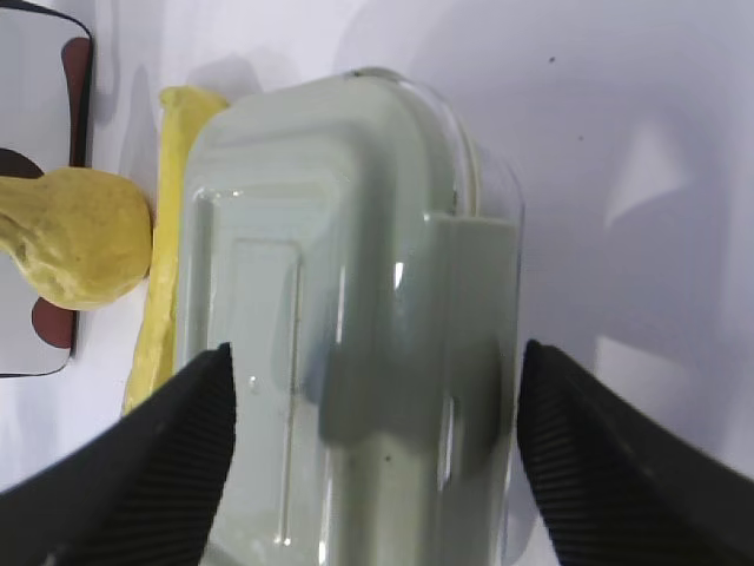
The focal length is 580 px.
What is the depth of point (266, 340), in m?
0.137
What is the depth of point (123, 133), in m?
0.355
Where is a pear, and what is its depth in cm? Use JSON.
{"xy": [74, 224], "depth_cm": 28.3}
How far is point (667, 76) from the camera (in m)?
0.132
